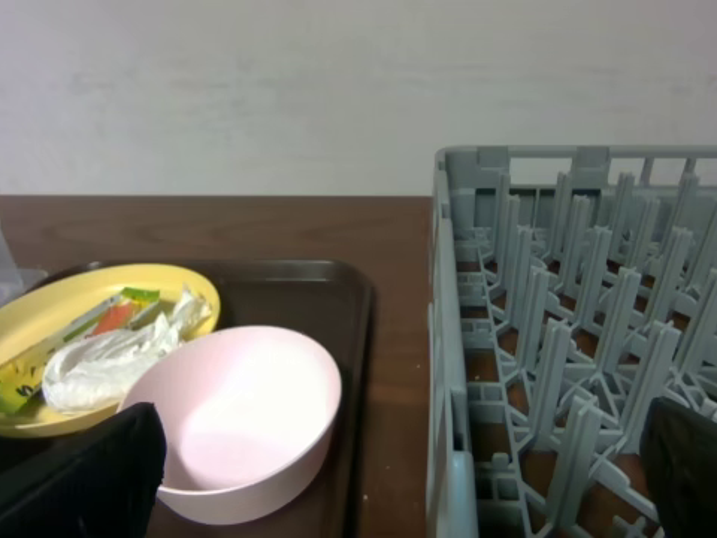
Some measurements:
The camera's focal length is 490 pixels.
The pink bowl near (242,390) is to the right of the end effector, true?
no

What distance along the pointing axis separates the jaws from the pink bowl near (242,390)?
~0.174 metres

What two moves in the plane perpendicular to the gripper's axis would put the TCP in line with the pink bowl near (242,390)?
left 0.096 metres; down 0.128 metres

